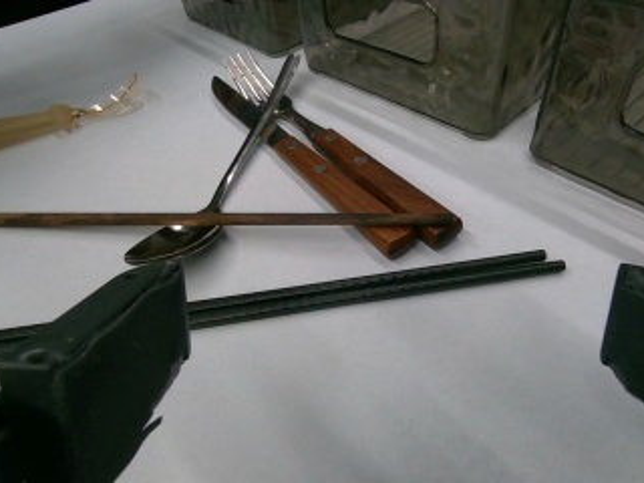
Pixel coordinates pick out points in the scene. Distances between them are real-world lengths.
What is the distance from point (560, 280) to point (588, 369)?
0.118ft

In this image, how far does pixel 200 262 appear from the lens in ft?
0.643

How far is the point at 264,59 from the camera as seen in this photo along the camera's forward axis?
1.090 feet

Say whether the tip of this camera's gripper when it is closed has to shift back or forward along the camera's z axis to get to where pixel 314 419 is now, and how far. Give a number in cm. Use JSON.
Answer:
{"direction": "forward", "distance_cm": 2.8}

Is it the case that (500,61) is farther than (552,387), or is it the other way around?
(500,61)

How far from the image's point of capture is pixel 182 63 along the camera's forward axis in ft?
1.138

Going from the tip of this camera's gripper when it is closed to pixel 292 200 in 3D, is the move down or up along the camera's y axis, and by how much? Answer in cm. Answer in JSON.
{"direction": "up", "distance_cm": 2.7}

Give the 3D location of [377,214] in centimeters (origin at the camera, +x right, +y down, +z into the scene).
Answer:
(2.3, -1.1, 18.0)

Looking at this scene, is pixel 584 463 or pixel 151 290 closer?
pixel 151 290

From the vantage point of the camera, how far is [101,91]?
0.334m

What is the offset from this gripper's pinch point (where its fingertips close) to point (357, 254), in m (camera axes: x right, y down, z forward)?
(-0.001, -0.001, 0.072)

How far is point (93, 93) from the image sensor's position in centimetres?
33.4

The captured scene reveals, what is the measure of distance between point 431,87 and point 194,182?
13.5cm

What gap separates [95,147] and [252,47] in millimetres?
145

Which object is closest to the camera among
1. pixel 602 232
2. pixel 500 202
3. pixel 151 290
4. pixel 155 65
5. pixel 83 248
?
pixel 151 290

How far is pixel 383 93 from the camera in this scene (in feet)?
0.850

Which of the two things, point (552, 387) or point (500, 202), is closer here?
point (552, 387)

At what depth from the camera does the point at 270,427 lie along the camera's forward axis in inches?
5.53

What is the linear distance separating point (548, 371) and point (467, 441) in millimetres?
36

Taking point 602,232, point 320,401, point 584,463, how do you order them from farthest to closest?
point 602,232 > point 320,401 > point 584,463

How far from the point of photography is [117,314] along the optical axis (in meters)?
0.065

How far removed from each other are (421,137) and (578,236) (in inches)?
3.77

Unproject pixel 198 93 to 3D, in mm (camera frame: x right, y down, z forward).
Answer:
(-85, -102, 307)

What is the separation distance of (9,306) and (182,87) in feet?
0.612

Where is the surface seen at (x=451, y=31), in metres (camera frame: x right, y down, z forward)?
(0.061, -0.098, 0.200)

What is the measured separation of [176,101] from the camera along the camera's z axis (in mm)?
304

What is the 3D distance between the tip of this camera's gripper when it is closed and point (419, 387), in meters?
0.053
